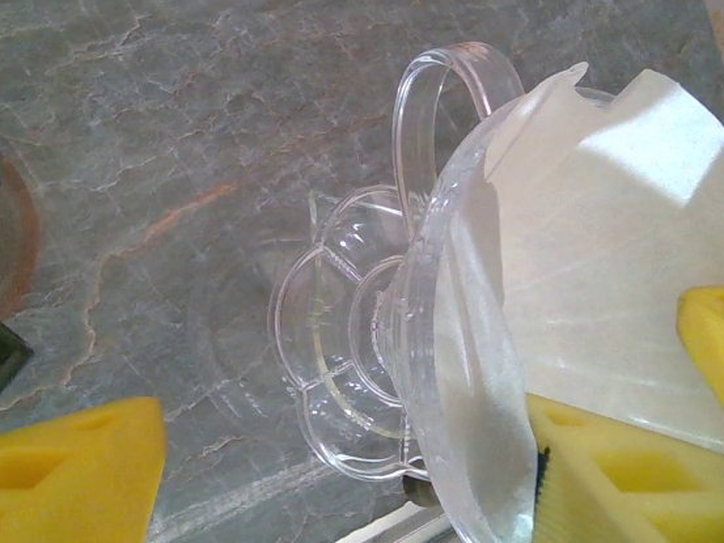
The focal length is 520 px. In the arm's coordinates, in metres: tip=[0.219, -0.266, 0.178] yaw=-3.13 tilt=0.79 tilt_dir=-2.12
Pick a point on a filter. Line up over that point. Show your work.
Filter: pixel (613, 255)
Where the gripper would land: (159, 368)
Error right in the picture: about 0.082 m
Error up in the picture: about 0.034 m
Picture right, in the arm's axes = (cos(yaw), sin(yaw)) = (cos(-3.13), sin(-3.13)) = (-1.000, -0.012)
Picture up, in the arm's axes = (-sin(yaw), cos(yaw)) = (0.012, -1.000)
Move = error right * picture right + error up * picture up = 0.082 * (-1.000, -0.012) + 0.034 * (0.012, -1.000) = (-0.082, -0.035) m
New position = tip + move = (0.219, -0.266) + (-0.082, -0.035) = (0.137, -0.301) m
Length of the move = sqrt((-0.082)^2 + (-0.035)^2) = 0.089 m
Lined up before the move (within 0.02 m)? 0.089 >= 0.02, so no
